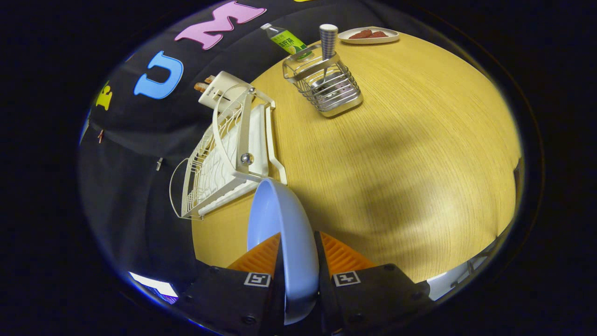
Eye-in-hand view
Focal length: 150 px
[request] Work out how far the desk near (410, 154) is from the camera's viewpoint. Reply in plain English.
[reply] Maybe 130 mm.
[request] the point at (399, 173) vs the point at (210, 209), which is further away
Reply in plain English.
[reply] The point at (210, 209), I'd say.
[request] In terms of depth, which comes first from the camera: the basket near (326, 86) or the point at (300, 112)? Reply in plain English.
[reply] Going with the basket near (326, 86).
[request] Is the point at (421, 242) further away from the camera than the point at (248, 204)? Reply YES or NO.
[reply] NO.
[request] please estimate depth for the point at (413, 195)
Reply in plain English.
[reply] About 119 mm from the camera.
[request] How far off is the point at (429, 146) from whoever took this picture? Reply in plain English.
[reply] About 115 mm from the camera.
